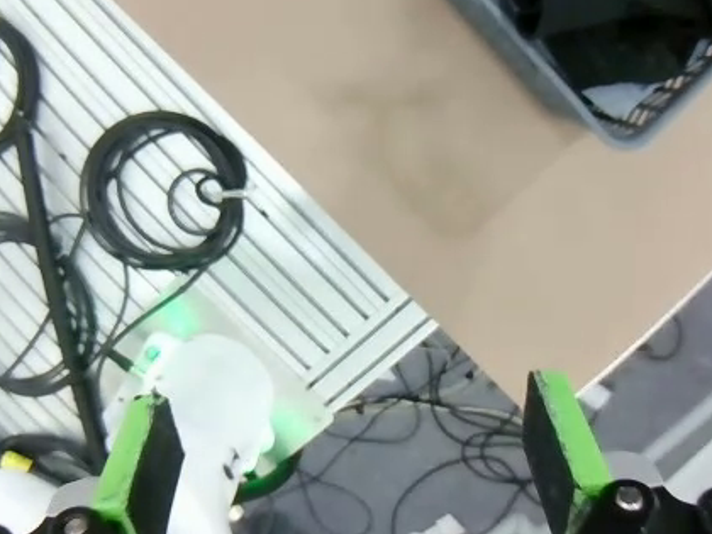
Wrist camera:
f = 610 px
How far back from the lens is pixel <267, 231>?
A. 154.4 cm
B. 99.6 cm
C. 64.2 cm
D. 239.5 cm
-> C. 64.2 cm
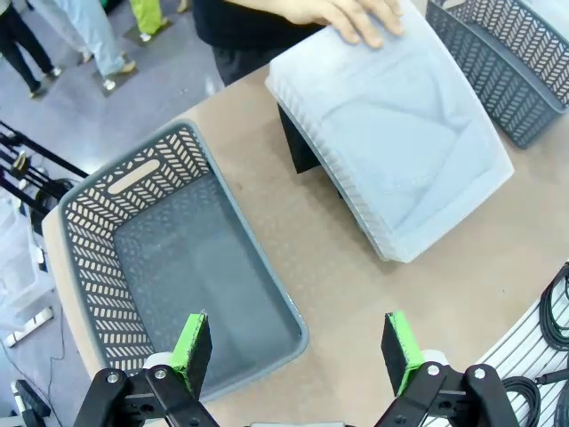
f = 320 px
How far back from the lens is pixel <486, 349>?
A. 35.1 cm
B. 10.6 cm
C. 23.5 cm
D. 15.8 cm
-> A. 35.1 cm
